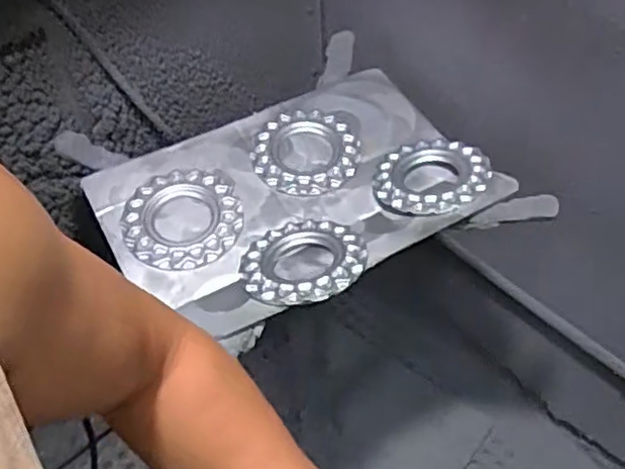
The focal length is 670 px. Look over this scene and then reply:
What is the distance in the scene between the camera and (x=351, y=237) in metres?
0.894

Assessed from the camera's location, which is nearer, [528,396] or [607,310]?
[607,310]

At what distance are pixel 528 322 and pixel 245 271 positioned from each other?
76.3cm

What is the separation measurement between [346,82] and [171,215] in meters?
0.388

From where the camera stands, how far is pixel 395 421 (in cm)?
150.7

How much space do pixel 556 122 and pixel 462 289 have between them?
0.433 meters

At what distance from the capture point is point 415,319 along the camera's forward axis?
1559 millimetres

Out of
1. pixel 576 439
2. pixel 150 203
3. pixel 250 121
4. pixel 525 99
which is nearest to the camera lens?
pixel 150 203

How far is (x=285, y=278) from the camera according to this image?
85.7 centimetres

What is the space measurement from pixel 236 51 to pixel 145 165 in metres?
0.451

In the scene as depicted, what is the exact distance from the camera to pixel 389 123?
1.098m

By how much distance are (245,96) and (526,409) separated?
36.33 inches

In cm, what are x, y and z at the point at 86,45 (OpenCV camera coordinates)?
(-37.4, -31.1, 110.7)

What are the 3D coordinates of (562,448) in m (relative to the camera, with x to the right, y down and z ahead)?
(0.537, 0.458, 1.418)

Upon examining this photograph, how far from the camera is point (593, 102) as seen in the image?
3.650 ft

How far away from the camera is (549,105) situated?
3.869 ft

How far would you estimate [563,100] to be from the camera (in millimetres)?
1156

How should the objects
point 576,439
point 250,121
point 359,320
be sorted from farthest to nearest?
1. point 359,320
2. point 576,439
3. point 250,121

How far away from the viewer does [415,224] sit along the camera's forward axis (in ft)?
2.938

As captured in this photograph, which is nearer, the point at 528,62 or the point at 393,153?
the point at 393,153

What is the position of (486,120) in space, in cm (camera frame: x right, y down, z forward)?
(33.7, -22.1, 128.8)

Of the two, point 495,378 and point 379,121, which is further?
point 495,378

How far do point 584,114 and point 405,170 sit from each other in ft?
1.222
